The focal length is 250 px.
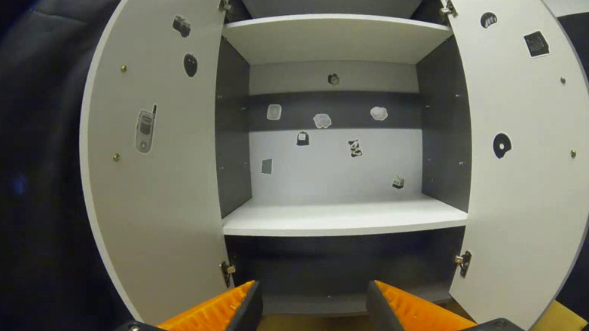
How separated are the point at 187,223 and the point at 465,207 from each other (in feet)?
1.598

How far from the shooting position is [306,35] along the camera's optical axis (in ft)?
1.545

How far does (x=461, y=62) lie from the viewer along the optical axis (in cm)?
36.6

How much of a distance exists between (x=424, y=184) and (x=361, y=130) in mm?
252

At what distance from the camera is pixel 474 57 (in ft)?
0.948

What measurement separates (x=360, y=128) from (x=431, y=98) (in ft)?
0.720

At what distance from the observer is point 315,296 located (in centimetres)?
42.1

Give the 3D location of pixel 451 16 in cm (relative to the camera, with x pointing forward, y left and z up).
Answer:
(31.8, -30.4, 35.4)

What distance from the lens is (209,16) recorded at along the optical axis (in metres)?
0.319

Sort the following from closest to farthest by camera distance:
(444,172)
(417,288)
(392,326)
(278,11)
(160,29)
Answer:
(392,326)
(160,29)
(417,288)
(444,172)
(278,11)

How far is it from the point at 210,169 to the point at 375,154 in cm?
44.8

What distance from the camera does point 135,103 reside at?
0.631ft

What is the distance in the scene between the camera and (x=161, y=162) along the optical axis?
241 mm

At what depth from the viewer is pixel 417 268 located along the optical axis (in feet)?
1.562

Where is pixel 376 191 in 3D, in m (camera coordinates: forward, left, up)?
(0.646, -0.232, -0.082)

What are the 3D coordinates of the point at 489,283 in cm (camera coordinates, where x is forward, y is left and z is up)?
(23.9, -30.4, -20.8)

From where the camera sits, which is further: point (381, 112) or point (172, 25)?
point (381, 112)

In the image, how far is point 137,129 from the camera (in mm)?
199

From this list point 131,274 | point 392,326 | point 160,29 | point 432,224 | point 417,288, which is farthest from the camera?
point 417,288

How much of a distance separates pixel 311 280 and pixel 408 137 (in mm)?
507

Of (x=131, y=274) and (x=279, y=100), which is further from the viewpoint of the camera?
(x=279, y=100)

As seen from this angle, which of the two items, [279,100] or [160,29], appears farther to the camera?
[279,100]

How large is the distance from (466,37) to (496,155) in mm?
254
